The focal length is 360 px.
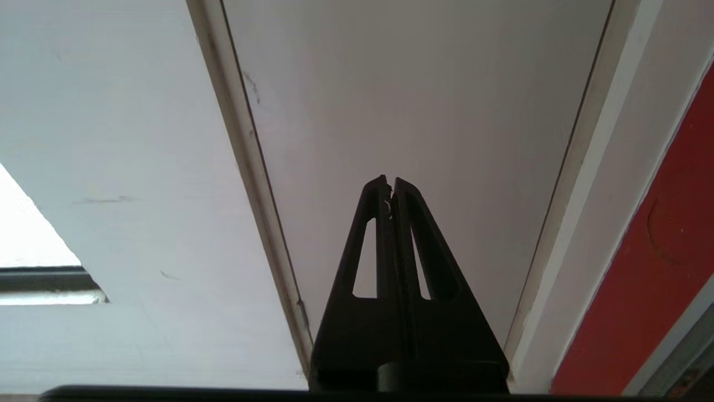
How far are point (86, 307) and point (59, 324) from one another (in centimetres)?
12.4

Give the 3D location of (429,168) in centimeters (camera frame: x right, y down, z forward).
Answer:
(12.4, -6.1, 62.0)

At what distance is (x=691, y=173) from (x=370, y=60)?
0.472 metres

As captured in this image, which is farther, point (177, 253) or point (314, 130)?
point (177, 253)

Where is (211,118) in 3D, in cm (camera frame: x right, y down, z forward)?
(-21.9, -13.0, 54.7)

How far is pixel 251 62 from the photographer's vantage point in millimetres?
526

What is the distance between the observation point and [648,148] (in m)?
0.539

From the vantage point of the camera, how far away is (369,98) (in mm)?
552

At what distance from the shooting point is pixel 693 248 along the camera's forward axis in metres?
0.494

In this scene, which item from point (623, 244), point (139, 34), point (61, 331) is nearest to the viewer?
point (139, 34)

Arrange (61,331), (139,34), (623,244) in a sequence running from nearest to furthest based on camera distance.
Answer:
(139,34) < (623,244) < (61,331)

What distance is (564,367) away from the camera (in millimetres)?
861

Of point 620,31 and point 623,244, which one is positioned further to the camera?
point 623,244

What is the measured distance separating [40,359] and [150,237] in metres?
0.676

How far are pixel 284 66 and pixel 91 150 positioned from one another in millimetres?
352

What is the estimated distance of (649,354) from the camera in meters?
0.582

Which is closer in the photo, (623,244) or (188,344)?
(623,244)

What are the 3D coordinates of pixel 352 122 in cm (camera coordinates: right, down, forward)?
(-0.6, -12.9, 57.5)

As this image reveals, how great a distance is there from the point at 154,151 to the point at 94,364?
31.18 inches

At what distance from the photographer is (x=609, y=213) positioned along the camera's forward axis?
0.613 meters

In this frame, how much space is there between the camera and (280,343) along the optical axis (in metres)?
0.901

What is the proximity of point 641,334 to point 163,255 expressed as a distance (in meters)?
0.881

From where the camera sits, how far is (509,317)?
852 mm
